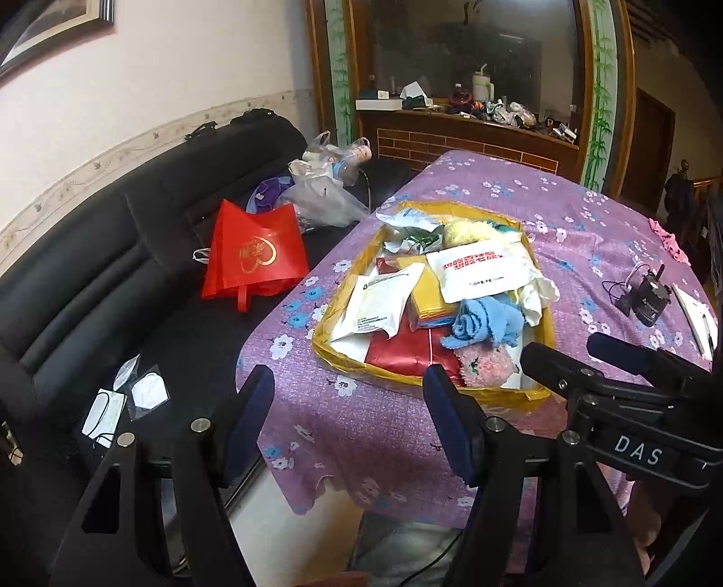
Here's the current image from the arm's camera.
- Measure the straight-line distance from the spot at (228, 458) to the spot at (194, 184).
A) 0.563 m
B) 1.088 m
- B) 1.088 m
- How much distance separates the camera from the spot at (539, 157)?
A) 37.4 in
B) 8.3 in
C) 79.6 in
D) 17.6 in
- A) 37.4 in
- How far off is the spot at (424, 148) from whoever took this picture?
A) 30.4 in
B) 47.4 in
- B) 47.4 in
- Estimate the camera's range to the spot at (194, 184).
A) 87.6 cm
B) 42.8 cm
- A) 87.6 cm
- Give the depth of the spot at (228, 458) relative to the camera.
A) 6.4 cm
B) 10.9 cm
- A) 6.4 cm
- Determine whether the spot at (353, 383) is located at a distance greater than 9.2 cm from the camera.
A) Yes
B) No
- A) Yes
